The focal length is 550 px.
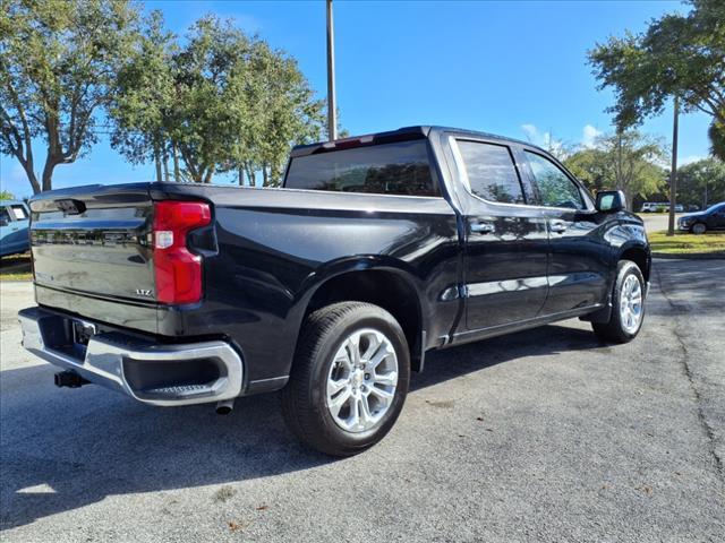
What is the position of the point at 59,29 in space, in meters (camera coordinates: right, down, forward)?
(-8.47, -6.76, 15.36)

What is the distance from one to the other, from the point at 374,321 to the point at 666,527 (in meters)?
1.63

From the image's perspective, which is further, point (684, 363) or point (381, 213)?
point (684, 363)

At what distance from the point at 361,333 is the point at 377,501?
2.83ft

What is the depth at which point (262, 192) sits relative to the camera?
2.65 m

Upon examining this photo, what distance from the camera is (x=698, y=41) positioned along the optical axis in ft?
45.0

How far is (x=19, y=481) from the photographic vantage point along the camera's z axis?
2.90 meters

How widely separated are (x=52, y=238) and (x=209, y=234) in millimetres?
1317

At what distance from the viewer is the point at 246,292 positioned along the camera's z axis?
2.56 metres

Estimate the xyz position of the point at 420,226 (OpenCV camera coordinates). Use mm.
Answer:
(353, -271, 3322)

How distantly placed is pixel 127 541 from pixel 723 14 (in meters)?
15.0

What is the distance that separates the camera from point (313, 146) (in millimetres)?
4496

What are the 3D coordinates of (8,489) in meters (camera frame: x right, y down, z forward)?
(-1.82, 1.12, 2.82)

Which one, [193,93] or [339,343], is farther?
[193,93]

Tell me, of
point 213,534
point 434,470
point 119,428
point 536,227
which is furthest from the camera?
point 536,227

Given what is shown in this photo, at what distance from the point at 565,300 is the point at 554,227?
630 millimetres

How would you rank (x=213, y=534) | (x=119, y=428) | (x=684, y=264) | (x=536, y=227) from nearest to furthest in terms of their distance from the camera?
1. (x=213, y=534)
2. (x=119, y=428)
3. (x=536, y=227)
4. (x=684, y=264)

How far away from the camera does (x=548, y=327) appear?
634 cm

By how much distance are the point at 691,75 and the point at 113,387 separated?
50.5ft

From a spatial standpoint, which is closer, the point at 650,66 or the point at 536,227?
the point at 536,227

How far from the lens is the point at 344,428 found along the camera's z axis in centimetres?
296

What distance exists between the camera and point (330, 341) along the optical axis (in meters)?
2.84

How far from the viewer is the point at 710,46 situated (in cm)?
1374
